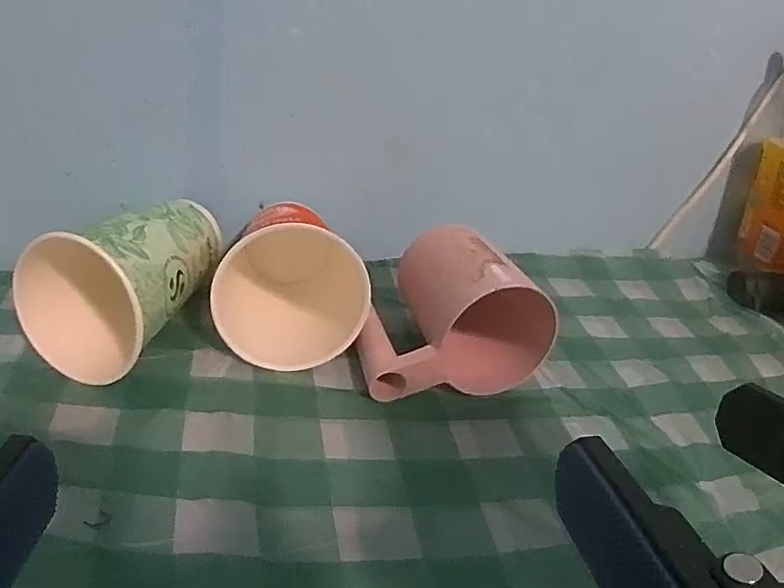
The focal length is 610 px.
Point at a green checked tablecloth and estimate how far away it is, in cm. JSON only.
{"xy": [267, 545], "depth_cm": 23.5}
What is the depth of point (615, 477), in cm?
8.4
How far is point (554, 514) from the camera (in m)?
0.257
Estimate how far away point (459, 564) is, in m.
0.231
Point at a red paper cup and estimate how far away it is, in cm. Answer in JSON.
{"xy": [289, 296], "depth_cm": 38.8}
